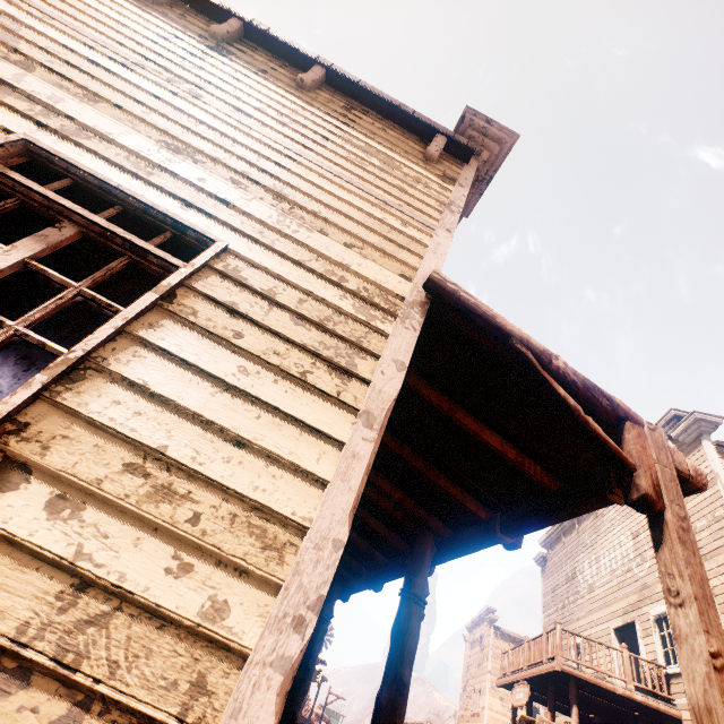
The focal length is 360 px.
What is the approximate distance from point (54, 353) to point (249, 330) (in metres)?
0.84

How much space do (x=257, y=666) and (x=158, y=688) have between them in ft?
0.92

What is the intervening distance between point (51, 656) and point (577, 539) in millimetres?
22258

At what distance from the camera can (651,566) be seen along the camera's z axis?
1253cm

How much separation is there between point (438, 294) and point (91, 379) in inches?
85.2

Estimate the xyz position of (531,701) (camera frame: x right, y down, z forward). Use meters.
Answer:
(6.04, 12.13, 12.92)

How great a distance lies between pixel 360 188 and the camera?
3410 millimetres

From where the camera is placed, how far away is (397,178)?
387cm

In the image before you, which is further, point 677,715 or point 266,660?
point 677,715

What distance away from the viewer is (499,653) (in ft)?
98.2

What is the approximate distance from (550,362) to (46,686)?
2862mm

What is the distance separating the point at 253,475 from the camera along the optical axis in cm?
153

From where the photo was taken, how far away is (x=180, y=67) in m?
3.63

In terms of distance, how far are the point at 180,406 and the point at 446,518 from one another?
4.10 meters

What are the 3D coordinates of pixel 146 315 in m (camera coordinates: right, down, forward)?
(-1.08, -0.24, 1.81)

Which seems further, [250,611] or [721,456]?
[721,456]

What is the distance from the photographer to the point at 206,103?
11.0 feet

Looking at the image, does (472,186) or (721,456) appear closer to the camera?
(472,186)

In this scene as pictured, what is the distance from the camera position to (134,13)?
158 inches

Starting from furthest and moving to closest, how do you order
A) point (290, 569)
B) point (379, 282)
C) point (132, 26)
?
point (132, 26), point (379, 282), point (290, 569)

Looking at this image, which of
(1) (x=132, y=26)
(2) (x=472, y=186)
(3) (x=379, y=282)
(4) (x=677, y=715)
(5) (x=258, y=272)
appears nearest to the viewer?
(5) (x=258, y=272)

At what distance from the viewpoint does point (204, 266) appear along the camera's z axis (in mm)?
2137

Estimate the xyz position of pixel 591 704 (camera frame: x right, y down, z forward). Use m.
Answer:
(7.63, 11.40, 12.06)
